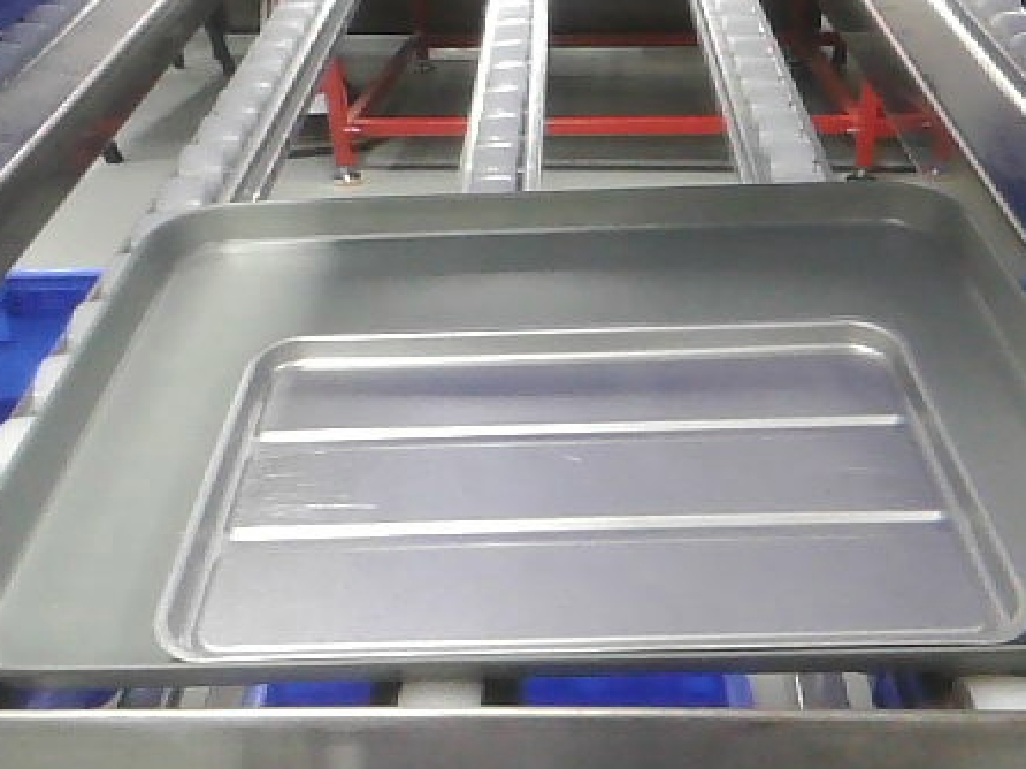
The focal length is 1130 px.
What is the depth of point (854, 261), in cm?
46.9
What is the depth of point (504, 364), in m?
0.417
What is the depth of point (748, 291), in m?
0.452
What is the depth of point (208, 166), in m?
0.573
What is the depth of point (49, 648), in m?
0.311
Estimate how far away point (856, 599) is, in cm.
31.8
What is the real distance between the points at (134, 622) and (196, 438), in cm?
8.0
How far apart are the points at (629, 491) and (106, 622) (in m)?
0.157
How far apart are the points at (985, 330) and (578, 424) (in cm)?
16.4
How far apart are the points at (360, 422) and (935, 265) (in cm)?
24.5
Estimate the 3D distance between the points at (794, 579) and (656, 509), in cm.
4.7
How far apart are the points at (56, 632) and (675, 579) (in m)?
0.174
